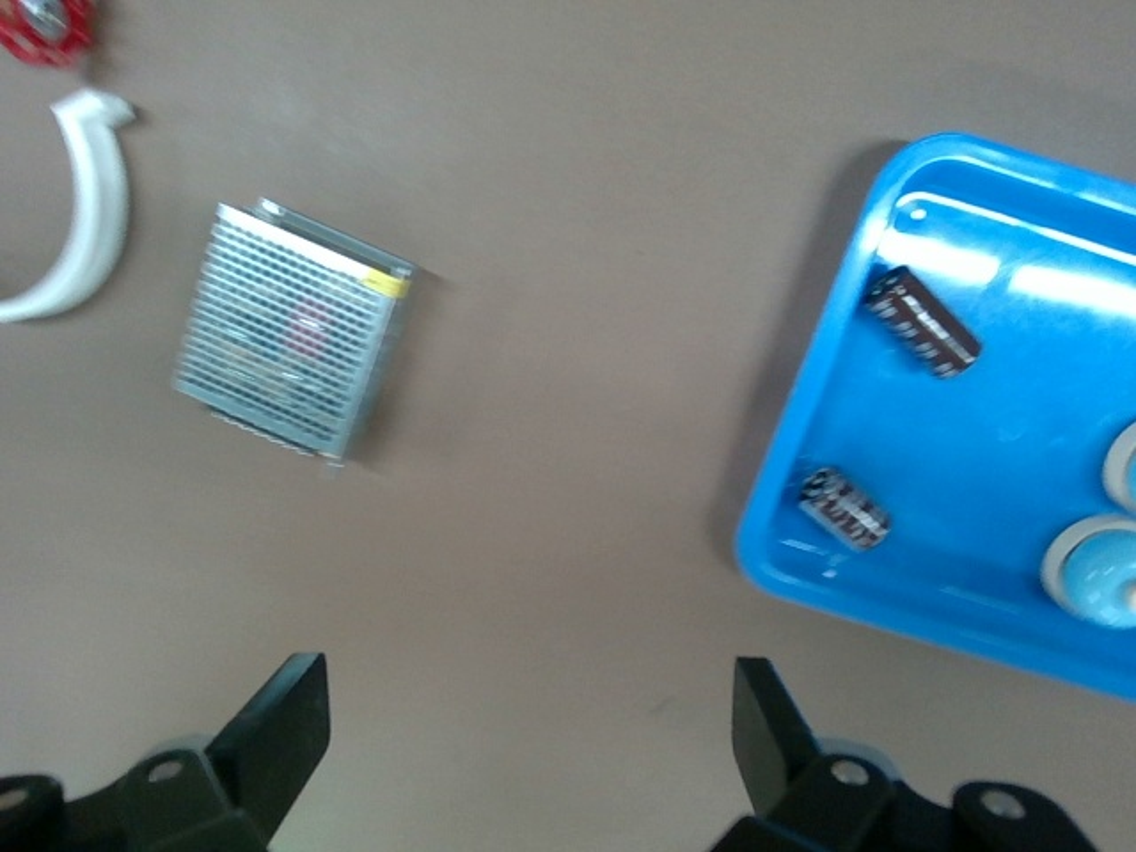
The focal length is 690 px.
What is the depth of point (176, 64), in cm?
37.7
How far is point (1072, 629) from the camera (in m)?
0.422
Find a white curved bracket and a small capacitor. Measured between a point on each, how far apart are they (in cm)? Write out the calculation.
White curved bracket: pixel (89, 116), depth ≈ 36.8 cm
Small capacitor: pixel (900, 300), depth ≈ 35.6 cm
Offset in the image plane ≈ 44.3 cm
Depth offset = 36.8 - 35.6 = 1.2 cm
Distance = √(offset in the image plane² + depth offset²) = √(44.3² + 1.2²) = 44.3 cm
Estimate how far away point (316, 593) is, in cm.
45.9
